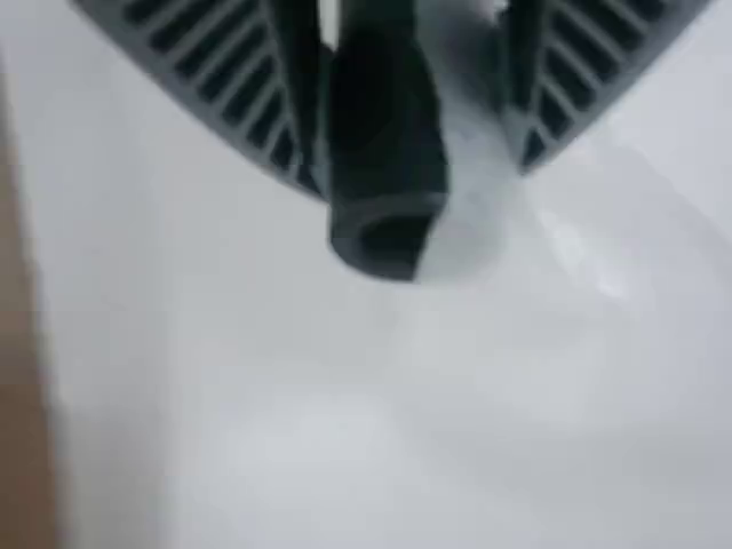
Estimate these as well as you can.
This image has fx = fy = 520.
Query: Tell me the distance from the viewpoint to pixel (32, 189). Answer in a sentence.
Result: I'd estimate 7.5 in.
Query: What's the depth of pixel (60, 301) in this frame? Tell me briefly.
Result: 7.9 in from the camera.
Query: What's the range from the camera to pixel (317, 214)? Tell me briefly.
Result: Around 8.1 in.
